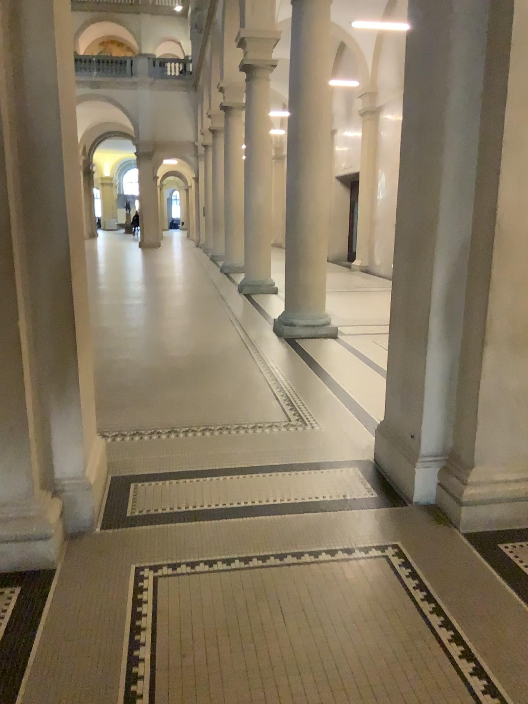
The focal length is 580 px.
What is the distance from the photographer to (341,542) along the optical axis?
278 centimetres

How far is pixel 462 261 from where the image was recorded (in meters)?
2.85

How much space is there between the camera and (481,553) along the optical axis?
8.86 feet

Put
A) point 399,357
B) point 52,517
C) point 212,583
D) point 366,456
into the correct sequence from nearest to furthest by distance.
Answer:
1. point 212,583
2. point 52,517
3. point 399,357
4. point 366,456

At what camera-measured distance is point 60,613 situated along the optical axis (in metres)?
2.26

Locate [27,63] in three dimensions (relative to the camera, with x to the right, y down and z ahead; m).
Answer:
(-0.97, -1.15, 2.40)

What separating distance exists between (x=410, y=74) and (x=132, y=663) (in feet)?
9.95

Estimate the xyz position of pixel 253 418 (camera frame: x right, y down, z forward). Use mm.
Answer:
(-74, 552, 4379)

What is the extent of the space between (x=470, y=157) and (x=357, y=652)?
2.18 meters

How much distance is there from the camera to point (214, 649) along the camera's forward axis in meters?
2.09

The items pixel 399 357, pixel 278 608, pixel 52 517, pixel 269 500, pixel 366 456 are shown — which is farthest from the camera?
pixel 366 456

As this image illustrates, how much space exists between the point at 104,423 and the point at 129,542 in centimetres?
157

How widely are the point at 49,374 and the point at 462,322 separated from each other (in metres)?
1.99

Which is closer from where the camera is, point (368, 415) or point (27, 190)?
point (27, 190)

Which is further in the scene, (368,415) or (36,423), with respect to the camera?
(368,415)

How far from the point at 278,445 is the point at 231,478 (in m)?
0.59

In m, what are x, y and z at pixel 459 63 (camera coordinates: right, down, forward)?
(0.91, -1.30, 2.70)

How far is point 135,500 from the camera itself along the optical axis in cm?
318

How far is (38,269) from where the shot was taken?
2531mm

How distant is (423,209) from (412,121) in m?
0.50

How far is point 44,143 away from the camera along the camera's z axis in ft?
8.11

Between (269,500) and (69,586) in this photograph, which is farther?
(269,500)

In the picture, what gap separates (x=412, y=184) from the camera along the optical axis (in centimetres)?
311
